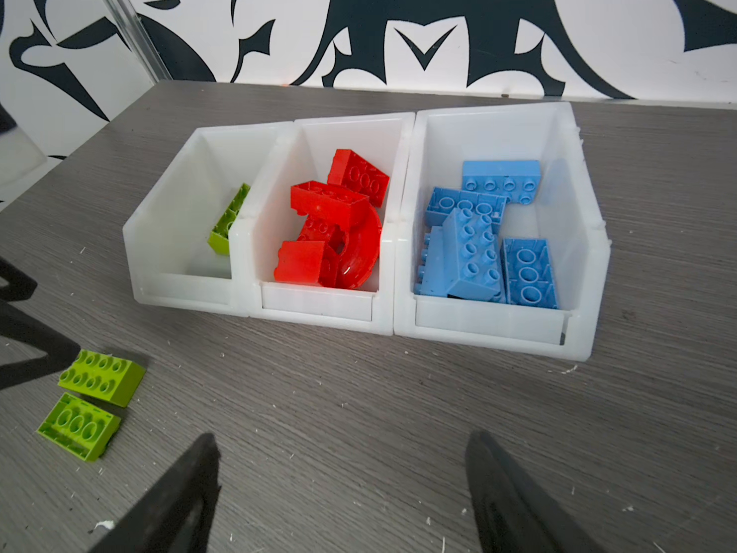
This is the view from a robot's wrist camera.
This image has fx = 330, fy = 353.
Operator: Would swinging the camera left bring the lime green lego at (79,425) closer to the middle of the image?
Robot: yes
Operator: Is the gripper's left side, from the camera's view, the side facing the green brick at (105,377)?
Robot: yes
